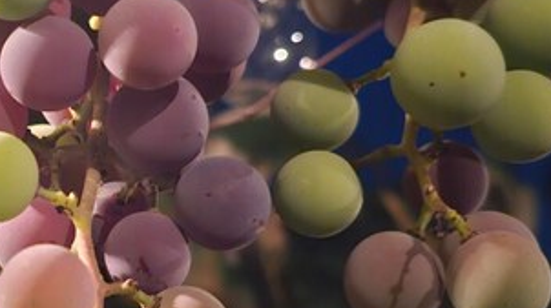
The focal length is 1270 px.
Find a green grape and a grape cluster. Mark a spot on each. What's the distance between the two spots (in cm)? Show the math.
Green grape: at (447, 73), depth ≈ 19.4 cm
Grape cluster: at (92, 228), depth ≈ 20.6 cm
Gap across the image ≈ 5.9 cm
Depth gap = 20.6 - 19.4 = 1.2 cm
Straight-line distance = √(gap across the image² + depth gap²) = √(5.9² + 1.2²) = 6.0 cm
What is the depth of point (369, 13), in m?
0.24
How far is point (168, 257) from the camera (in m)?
0.20
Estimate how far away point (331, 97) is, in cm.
21.0
